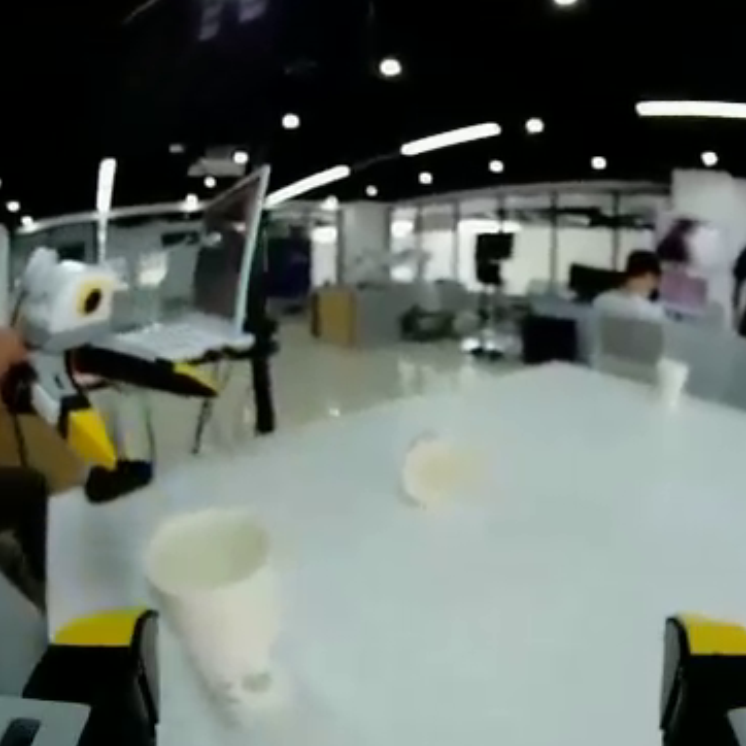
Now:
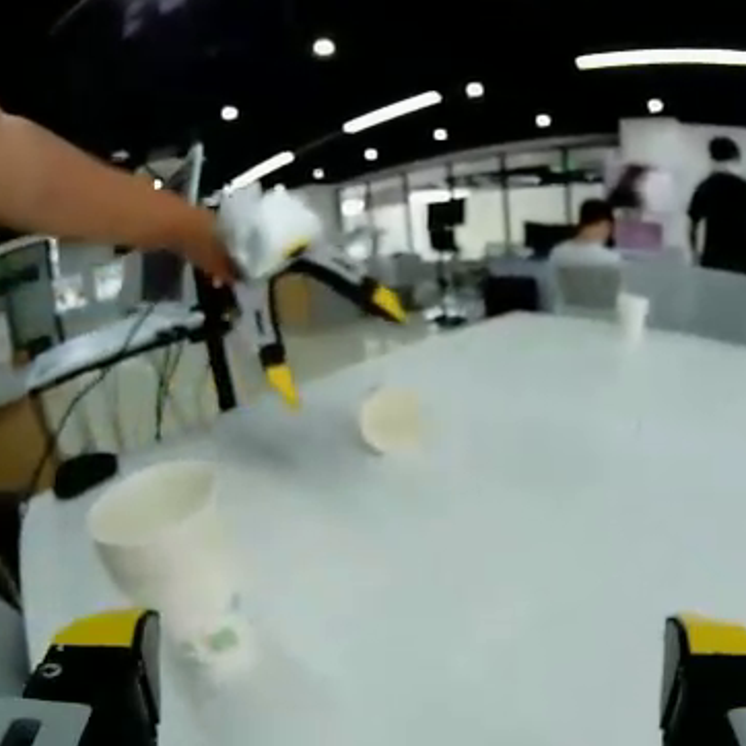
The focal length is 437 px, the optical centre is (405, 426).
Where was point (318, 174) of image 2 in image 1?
[371, 191]
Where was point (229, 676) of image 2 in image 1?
[260, 714]
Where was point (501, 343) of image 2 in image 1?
[540, 395]
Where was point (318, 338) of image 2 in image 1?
[356, 358]
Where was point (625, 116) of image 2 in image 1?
[679, 166]
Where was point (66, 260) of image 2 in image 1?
[113, 243]
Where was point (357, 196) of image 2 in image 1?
[407, 218]
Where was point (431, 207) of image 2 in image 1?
[480, 237]
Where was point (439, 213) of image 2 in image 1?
[487, 245]
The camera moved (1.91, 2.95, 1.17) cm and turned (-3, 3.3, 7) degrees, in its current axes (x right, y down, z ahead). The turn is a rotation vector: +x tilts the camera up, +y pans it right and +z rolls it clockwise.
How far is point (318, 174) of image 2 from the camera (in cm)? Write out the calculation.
In image 1: (371, 191)
Lens distortion: too large to triangulate
Estimated depth ≈ 554.5 cm
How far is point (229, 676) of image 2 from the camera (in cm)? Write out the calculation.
In image 1: (260, 714)
Lens distortion: too large to triangulate
Estimated depth ≈ 20.4 cm
